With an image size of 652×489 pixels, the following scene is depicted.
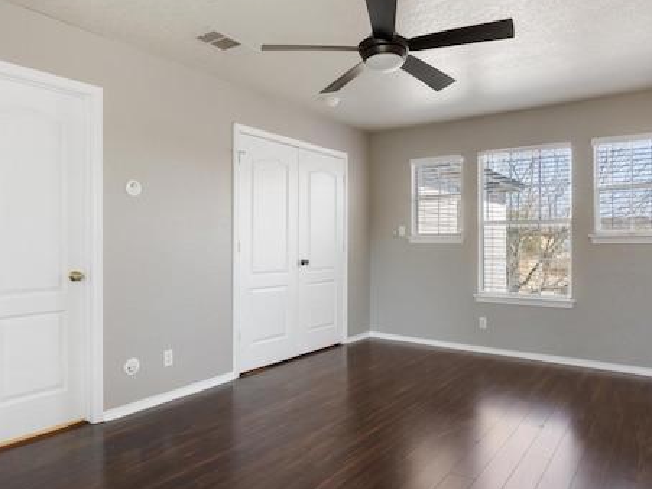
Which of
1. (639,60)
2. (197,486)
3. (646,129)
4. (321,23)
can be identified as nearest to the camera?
(197,486)

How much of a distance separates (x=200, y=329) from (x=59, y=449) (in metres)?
1.36

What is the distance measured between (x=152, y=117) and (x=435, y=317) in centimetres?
378

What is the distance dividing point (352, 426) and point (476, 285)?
8.91ft

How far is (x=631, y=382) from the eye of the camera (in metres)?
4.08

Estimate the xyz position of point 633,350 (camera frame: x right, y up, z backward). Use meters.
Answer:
(2.93, -1.01, -4.37)

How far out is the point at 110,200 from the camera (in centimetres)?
335

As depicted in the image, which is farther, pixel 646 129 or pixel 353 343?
pixel 353 343

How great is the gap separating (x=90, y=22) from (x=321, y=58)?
1600 mm

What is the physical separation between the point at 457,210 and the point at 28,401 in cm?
447

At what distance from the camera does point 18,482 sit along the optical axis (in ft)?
8.07

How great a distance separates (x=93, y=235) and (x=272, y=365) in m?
2.24

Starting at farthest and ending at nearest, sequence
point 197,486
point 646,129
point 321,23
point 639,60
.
1. point 646,129
2. point 639,60
3. point 321,23
4. point 197,486

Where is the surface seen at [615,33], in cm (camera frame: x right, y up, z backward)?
(197, 143, -315)

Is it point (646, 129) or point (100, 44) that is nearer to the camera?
point (100, 44)

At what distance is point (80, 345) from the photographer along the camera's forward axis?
325cm

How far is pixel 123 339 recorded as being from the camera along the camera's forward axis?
135 inches

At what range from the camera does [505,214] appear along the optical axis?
514 cm

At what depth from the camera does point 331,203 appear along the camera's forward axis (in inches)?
217

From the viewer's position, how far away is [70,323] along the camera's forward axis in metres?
3.23

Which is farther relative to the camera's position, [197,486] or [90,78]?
[90,78]

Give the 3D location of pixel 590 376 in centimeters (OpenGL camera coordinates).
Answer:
(245, -122, -426)

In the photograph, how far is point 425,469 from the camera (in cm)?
255
